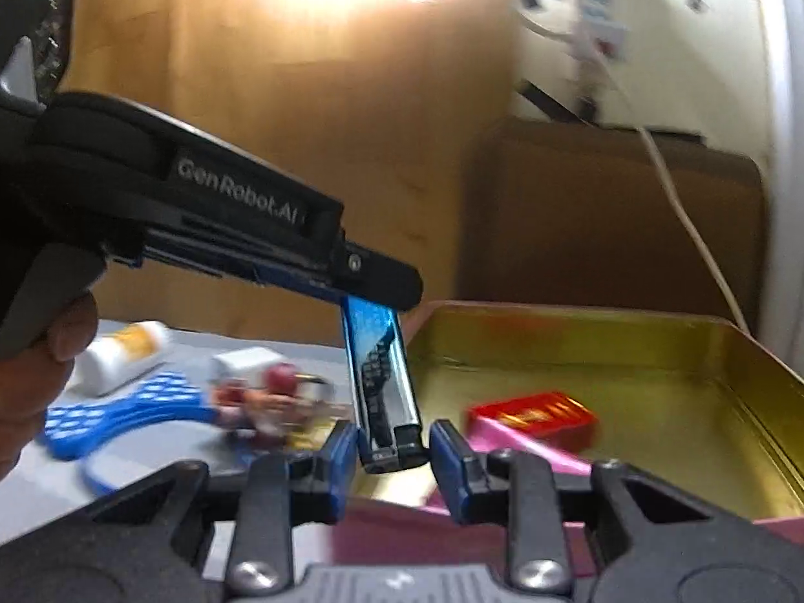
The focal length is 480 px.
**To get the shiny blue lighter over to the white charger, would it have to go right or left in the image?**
left

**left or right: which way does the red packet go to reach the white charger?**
left

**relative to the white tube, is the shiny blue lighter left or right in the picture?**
right

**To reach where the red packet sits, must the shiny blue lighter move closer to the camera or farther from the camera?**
farther

